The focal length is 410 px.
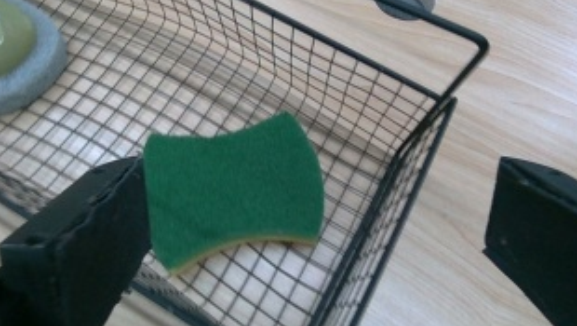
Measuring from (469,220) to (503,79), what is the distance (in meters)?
0.116

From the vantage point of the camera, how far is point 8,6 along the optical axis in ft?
0.814

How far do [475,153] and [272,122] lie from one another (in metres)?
0.139

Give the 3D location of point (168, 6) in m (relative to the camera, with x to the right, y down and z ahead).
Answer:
(-0.089, -0.116, 0.293)

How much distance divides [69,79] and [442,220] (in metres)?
0.261

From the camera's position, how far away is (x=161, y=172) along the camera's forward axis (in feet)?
0.719

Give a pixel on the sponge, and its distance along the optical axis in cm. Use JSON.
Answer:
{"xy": [237, 185], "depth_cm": 22.1}

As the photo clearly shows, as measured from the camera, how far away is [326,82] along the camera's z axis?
0.923ft

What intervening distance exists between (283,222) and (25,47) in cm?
19.5

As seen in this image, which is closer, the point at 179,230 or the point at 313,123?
the point at 179,230

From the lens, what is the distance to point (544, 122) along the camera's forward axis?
0.931ft

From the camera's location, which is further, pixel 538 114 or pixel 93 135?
pixel 538 114

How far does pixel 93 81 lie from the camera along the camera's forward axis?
270mm

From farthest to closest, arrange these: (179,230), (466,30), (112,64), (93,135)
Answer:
(112,64)
(93,135)
(179,230)
(466,30)

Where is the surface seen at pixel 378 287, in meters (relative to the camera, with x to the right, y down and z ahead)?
(0.051, 0.071, 0.233)

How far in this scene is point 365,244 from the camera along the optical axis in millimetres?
237

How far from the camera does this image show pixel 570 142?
279 mm

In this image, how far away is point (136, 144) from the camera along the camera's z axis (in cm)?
25.5
